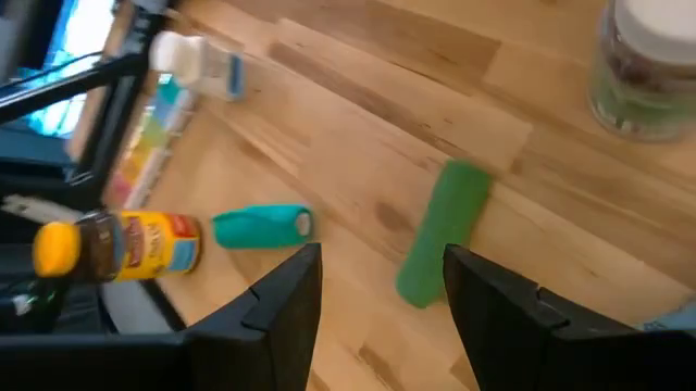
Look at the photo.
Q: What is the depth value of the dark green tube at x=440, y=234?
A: 24.4 cm
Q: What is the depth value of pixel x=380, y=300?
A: 28.6 cm
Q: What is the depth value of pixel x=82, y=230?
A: 32.9 cm
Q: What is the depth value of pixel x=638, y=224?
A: 20.1 cm
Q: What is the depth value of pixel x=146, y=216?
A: 37.5 cm
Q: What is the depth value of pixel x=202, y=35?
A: 45.2 cm
